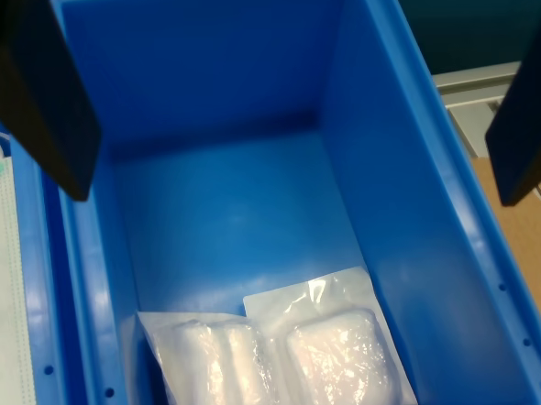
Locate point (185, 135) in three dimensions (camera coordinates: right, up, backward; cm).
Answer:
(-5.3, 4.2, -35.2)

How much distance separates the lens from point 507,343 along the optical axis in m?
0.199

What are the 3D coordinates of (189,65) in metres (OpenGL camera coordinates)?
(-0.043, 0.073, -0.300)

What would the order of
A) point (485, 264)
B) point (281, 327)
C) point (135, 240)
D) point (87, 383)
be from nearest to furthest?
point (87, 383) < point (485, 264) < point (281, 327) < point (135, 240)

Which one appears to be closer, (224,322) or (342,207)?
(224,322)

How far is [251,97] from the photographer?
33.7 cm

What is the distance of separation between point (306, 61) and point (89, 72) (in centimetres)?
11.7

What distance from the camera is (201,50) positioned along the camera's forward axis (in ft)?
0.963

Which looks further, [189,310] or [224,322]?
[189,310]

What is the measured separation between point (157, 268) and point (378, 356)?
0.420 ft

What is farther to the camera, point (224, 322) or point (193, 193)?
point (193, 193)

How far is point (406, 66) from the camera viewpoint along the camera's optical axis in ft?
0.791

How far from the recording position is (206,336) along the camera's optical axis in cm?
25.8

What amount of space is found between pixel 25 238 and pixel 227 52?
151 millimetres

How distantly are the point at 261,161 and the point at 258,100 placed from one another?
3.9cm

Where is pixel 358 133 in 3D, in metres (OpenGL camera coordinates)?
(0.046, 0.037, -0.300)

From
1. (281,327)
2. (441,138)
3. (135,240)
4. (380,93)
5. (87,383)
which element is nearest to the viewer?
(87,383)

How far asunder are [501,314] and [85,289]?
0.143m

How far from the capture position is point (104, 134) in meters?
0.328

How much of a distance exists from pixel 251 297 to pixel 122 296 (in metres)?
0.091

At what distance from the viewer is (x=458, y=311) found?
229 mm

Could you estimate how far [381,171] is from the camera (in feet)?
0.909

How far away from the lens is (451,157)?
0.223m
